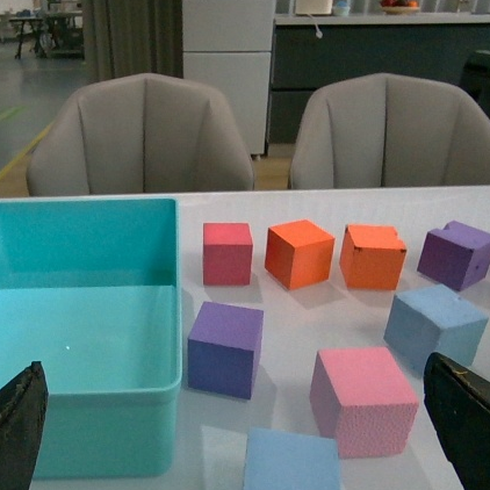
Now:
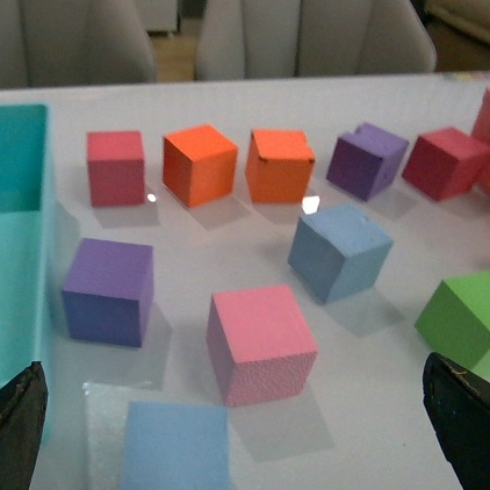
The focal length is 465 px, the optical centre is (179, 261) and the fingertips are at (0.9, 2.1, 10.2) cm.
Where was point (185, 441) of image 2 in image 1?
[300, 463]
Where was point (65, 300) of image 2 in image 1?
[189, 349]
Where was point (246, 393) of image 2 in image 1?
[350, 442]
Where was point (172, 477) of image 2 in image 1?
out of view
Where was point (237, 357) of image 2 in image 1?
[343, 400]
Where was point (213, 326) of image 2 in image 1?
[317, 379]
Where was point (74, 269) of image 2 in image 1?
[197, 324]
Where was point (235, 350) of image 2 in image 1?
[340, 394]
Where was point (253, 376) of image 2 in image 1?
[357, 423]
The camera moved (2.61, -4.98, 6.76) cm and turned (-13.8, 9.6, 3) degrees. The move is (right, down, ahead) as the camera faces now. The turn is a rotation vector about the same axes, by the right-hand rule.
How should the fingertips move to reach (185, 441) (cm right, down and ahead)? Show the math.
In image 1: (300, 463)
Lens distortion: small
Corrected for the turn = (300, 463) rotated by (13.8, -9.6, -3) degrees = (221, 333)
Parallax in y = 333 − 441 = -108 px
Pixels from centre = 333 − 261 = 72 px
Depth = (focal length × move down − pixels from centre × move ahead) / parallax = (465 × (-4.98) − 72 × 6.76) / (-108) = (-2315.7 − 486.72) / (-108) = -2802.42 / (-108) = 25.9 cm
Right of the camera = (x − centre x) × depth / focal length = (185 − 179) × 25.9 / 465 = 0.3 cm
Down from the camera = (y − centre y) × depth / focal length = (441 − 261) × 25.9 / 465 = 10.0 cm
Offset = (right, down, depth) − fingertips = (0.3, 10.0, 25.9) − (0.9, 2.1, 10.2) = (-0.6, 7.9, 15.7) cm
Between the fingers? no
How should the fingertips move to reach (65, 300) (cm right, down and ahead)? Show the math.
In image 1: (189, 349)
Lens distortion: small
Corrected for the turn = (189, 349) rotated by (13.8, -9.6, -3) degrees = (112, 237)
Parallax in y = 237 − 300 = -63 px
Pixels from centre = 237 − 261 = -24 px
Depth = (focal length × move down − pixels from centre × move ahead) / parallax = (465 × (-4.98) − (-24) × 6.76) / (-63) = (-2315.7 − (-162.24)) / (-63) = -2153.46 / (-63) = 34.2 cm
Right of the camera = (x − centre x) × depth / focal length = (65 − 179) × 34.2 / 465 = -8.4 cm
Down from the camera = (y − centre y) × depth / focal length = (300 − 261) × 34.2 / 465 = 2.9 cm
Offset = (right, down, depth) − fingertips = (-8.4, 2.9, 34.2) − (0.9, 2.1, 10.2) = (-9.3, 0.8, 24.0) cm
Between the fingers? no
